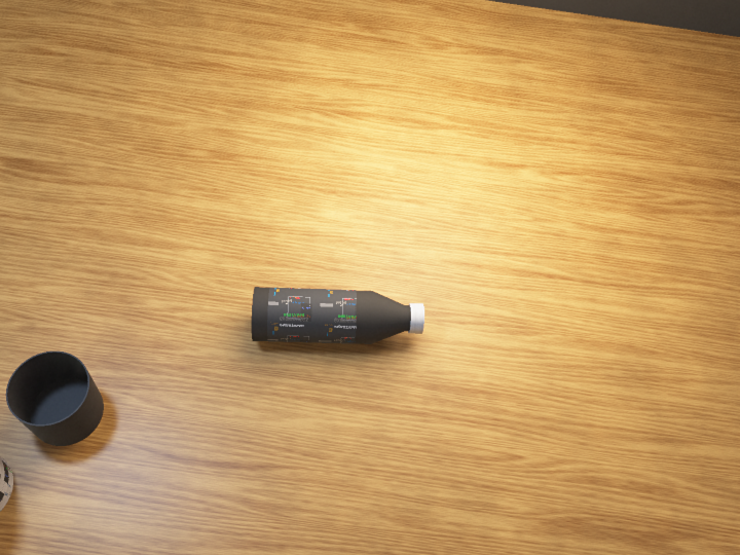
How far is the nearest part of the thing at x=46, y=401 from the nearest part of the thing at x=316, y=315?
14.7 cm
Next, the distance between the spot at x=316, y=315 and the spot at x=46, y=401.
26.2 cm
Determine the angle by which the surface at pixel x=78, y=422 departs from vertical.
1 deg
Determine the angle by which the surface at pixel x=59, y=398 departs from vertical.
90 deg
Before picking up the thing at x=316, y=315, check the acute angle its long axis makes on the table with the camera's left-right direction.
0 deg
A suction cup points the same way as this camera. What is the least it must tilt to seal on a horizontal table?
30 deg
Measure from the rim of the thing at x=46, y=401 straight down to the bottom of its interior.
5.8 cm
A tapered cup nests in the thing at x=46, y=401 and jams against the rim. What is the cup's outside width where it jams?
6.6 cm
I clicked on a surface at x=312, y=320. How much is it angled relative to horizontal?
36 deg
